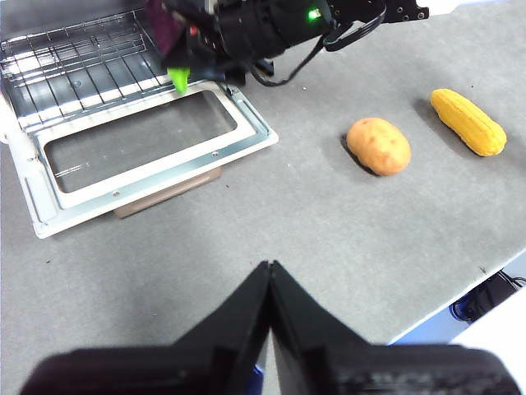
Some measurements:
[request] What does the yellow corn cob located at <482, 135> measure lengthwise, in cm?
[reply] About 13.5 cm.
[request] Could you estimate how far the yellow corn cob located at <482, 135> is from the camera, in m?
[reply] Its depth is about 0.526 m.
